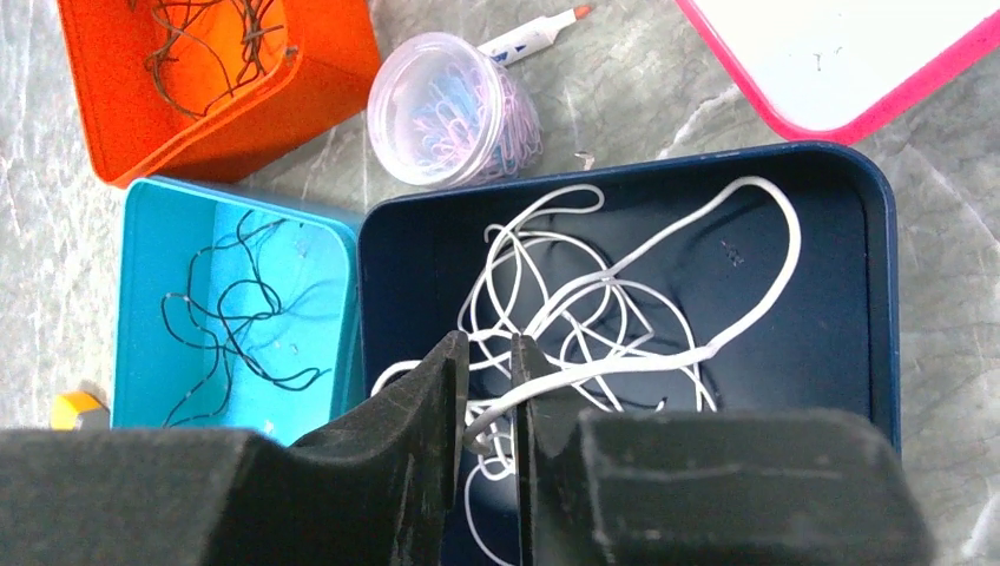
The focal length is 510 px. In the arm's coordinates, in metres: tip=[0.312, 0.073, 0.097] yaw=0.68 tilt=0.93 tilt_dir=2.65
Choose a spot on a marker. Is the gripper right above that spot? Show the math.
Marker: pixel (530, 38)
Where the gripper would land: (590, 315)
Gap right in the picture ≈ -0.025 m
Gap up in the picture ≈ 0.123 m
Picture right, in the arm's axes = (cos(yaw), sin(yaw)) = (cos(0.68), sin(0.68)) = (0.778, 0.629)
Picture up, in the arm's axes = (-sin(yaw), cos(yaw)) = (-0.629, 0.778)
Move = gap right × picture right + gap up × picture up = -0.025 × (0.778, 0.629) + 0.123 × (-0.629, 0.778) = (-0.097, 0.080) m
Goal = tip + move = (0.312, 0.073) + (-0.097, 0.080) = (0.215, 0.153) m
Distance to move = √((-0.097)² + 0.080²) = 0.126 m
Lined up (within 0.02 m)? 0.126 ≥ 0.02, so no
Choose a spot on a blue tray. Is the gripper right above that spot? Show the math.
Blue tray: pixel (814, 359)
Where the gripper would land: (590, 315)
Gap right in the picture ≈ 0.086 m
Gap up in the picture ≈ -0.012 m
Picture right, in the arm's axes = (cos(yaw), sin(yaw)) = (cos(0.68), sin(0.68)) = (0.778, 0.629)
Picture up, in the arm's axes = (-sin(yaw), cos(yaw)) = (-0.629, 0.778)
Move = gap right × picture right + gap up × picture up = 0.086 × (0.778, 0.629) + (-0.012) × (-0.629, 0.778) = (0.074, 0.045) m
Goal = tip + move = (0.312, 0.073) + (0.074, 0.045) = (0.386, 0.118) m
Distance to move = √(0.074² + 0.045²) = 0.087 m
Lined up (within 0.02 m)? 0.087 ≥ 0.02, so no
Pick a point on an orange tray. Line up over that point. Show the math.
Orange tray: pixel (227, 158)
Where the gripper would land: (590, 315)
Gap right in the picture ≈ -0.214 m
Gap up in the picture ≈ 0.085 m
Picture right, in the arm's axes = (cos(yaw), sin(yaw)) = (cos(0.68), sin(0.68)) = (0.778, 0.629)
Picture up, in the arm's axes = (-sin(yaw), cos(yaw)) = (-0.629, 0.778)
Move = gap right × picture right + gap up × picture up = -0.214 × (0.778, 0.629) + 0.085 × (-0.629, 0.778) = (-0.220, -0.068) m
Goal = tip + move = (0.312, 0.073) + (-0.220, -0.068) = (0.092, 0.005) m
Distance to move = √((-0.220)² + (-0.068)²) = 0.230 m
Already lined up (within 0.02 m)? 0.230 ≥ 0.02, so no
